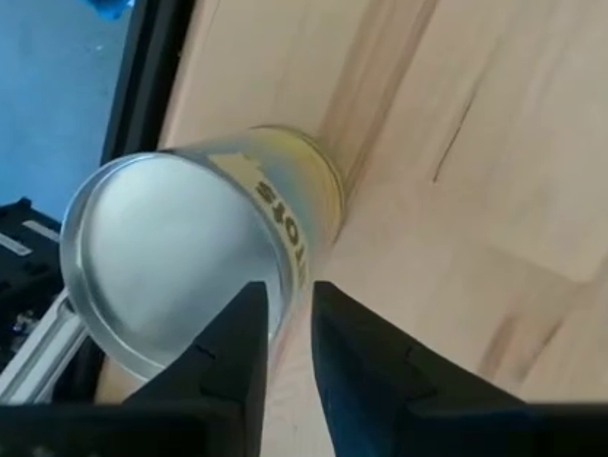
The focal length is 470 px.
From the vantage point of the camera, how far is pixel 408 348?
0.074 m

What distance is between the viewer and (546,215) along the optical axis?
18.7 cm

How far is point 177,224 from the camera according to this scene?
0.118m

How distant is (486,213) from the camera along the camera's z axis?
192 mm

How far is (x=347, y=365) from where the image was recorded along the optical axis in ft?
0.282

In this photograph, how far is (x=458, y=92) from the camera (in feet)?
0.599

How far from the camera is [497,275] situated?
0.197 meters

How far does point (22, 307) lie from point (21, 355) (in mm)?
154

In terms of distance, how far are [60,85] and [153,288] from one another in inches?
49.40

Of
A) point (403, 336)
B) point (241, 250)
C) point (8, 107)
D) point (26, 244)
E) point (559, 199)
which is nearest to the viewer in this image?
point (403, 336)

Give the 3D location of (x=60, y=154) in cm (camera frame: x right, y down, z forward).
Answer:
(-66.4, -20.3, 120.9)

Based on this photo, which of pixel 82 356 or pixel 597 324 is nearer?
pixel 597 324

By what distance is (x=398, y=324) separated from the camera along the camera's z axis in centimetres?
21.3

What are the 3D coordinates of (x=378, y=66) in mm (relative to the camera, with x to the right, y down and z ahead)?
(28, -63, 187)

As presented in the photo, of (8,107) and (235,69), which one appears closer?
(235,69)

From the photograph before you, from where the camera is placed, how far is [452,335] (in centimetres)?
20.8

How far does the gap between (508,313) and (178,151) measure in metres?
0.151

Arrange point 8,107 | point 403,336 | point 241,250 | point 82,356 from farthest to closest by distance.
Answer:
point 8,107, point 82,356, point 241,250, point 403,336

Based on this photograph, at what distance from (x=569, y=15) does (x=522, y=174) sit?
0.181ft

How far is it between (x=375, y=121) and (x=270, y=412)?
0.154 meters

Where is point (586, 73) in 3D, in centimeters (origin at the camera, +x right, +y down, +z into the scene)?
(9.6, -5.3, 17.1)

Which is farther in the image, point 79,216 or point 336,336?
point 79,216

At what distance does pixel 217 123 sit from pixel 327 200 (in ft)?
0.231
